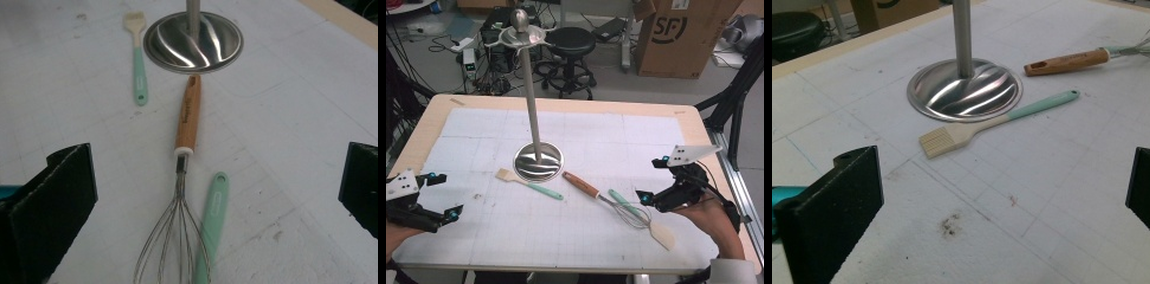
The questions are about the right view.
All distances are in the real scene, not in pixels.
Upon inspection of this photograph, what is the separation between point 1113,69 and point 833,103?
38.2 cm

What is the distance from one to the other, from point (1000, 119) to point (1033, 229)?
128mm

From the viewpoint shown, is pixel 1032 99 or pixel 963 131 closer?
pixel 963 131

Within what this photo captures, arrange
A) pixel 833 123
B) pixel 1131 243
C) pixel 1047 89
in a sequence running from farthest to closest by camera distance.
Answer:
pixel 1047 89 → pixel 833 123 → pixel 1131 243

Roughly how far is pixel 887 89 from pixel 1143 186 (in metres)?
0.312

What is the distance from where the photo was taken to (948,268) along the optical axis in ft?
0.579

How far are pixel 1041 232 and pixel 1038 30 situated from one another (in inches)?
15.58

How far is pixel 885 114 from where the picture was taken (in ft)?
0.988

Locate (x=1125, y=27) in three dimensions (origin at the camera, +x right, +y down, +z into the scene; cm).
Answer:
(31.2, -21.6, 46.2)

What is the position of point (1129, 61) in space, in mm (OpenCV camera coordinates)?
(257, -124, 372)

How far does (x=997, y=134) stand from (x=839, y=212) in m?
0.211

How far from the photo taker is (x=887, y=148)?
0.858ft

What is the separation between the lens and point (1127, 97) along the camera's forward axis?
0.306m

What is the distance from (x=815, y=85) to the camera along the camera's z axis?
0.351 m

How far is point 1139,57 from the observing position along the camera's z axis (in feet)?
1.243

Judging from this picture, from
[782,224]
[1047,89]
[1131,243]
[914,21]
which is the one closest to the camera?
[782,224]

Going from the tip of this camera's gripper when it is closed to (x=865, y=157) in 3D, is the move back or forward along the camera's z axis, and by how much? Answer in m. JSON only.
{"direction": "back", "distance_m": 0.024}

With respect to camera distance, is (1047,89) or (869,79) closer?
(1047,89)

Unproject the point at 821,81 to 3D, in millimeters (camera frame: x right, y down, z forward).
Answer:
(-190, -83, 361)

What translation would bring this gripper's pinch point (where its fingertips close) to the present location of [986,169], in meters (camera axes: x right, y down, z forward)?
(0.006, 0.018, 0.124)

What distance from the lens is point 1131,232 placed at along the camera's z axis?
0.185m

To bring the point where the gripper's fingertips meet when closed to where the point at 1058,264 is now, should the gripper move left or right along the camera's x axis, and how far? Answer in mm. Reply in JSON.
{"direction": "right", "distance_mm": 50}

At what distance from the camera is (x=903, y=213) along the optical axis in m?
0.209

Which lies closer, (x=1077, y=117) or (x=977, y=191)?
(x=977, y=191)

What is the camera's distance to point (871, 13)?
1.582 metres

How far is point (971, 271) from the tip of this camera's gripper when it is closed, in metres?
0.102

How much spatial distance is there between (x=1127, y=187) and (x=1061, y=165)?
5.8 cm
